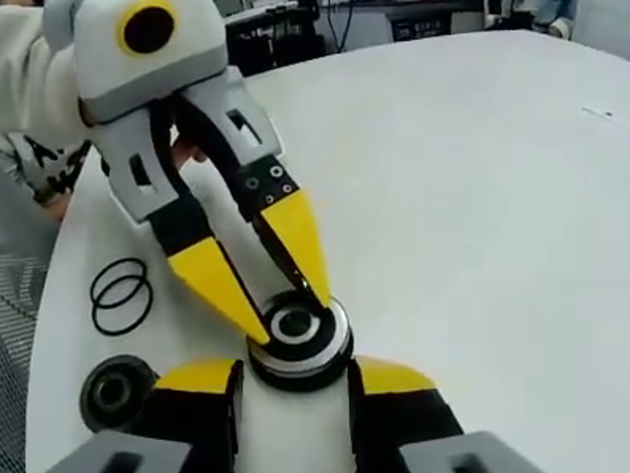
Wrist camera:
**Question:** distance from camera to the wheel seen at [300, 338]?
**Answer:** about 4.9 inches

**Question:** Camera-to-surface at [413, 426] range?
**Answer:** about 2.7 inches

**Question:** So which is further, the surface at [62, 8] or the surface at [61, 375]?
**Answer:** the surface at [61, 375]

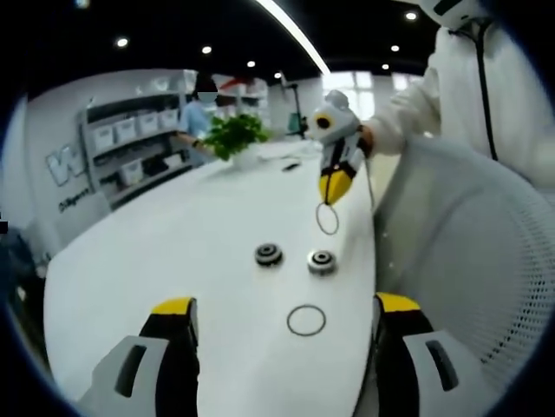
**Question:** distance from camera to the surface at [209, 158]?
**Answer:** about 60.7 inches

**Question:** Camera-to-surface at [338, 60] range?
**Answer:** about 127.0 inches

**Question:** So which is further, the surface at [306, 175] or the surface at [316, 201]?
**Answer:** the surface at [306, 175]

